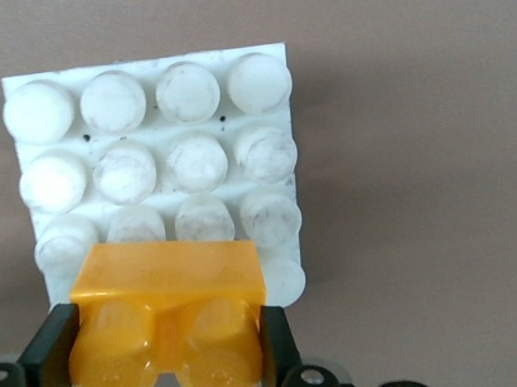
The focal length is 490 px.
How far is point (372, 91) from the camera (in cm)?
24.1
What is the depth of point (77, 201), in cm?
21.7
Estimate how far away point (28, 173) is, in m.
0.211
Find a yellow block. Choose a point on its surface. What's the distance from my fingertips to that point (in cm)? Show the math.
Where the fingertips would meet: at (168, 330), depth ≈ 16.4 cm
Yellow block: at (162, 322), depth ≈ 15.1 cm
Forward = object depth - fingertip depth = 15.1 - 16.4 = -1.3 cm
Right of the fingertips ≈ -0.1 cm
Down from the fingertips ≈ -0.7 cm
Total distance = √(forward² + right² + down²) = √((-1.3)² + (-0.1)² + (-0.7)²) = 1.5 cm
